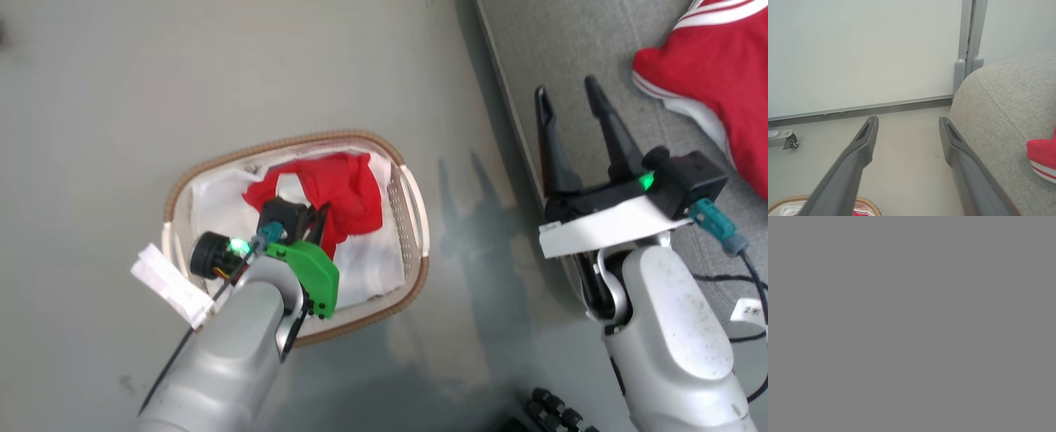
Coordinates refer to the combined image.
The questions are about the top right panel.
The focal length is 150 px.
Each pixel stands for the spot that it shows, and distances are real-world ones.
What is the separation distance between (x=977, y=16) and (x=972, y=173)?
0.57 m

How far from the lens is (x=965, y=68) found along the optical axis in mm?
609

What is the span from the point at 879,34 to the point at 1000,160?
1.602 ft

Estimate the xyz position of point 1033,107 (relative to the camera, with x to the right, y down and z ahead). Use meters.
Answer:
(0.164, -0.001, 0.211)

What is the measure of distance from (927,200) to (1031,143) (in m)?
0.38

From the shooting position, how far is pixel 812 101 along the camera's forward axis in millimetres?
651

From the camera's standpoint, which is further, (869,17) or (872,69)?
(872,69)

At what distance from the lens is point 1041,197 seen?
155mm

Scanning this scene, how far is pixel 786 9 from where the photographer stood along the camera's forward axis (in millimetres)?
428

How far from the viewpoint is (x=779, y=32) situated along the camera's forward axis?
46.5cm

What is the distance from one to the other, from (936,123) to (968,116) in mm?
372

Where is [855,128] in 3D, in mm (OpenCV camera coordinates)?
(-258, 98, 687)

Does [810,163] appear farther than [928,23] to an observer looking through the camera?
Yes

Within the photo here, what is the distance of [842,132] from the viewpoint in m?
0.68

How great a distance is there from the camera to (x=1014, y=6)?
486 millimetres

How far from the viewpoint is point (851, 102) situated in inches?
26.47

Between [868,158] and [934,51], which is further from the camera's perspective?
[934,51]
